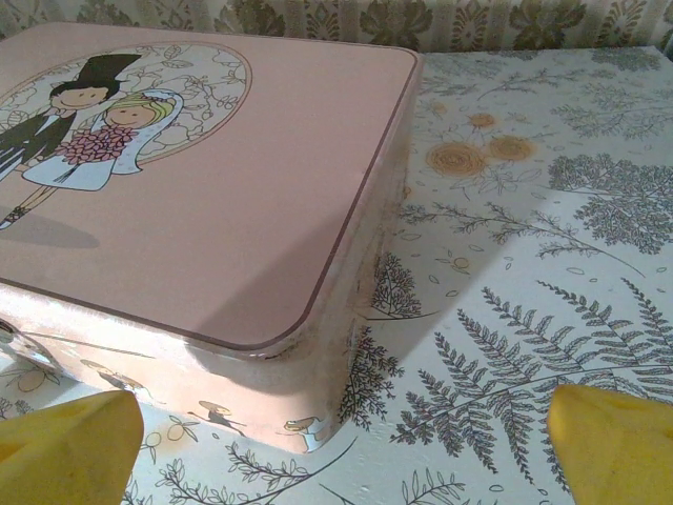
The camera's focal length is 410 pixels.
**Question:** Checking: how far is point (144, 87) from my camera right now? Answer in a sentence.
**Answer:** The depth is 7 inches.

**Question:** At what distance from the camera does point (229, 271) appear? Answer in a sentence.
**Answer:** The camera is 4 inches from point (229, 271).

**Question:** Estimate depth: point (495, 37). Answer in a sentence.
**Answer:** It's about 16 inches away.

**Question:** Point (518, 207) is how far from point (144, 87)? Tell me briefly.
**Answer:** Approximately 8 inches.

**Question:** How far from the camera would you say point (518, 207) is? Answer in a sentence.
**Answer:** Its depth is about 10 inches.

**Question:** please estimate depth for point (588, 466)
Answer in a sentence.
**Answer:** Point (588, 466) sits about 3 inches away.

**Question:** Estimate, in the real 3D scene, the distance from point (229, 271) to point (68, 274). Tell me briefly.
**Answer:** About 2 inches.

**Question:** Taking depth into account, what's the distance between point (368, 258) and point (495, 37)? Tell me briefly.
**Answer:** roughly 14 inches

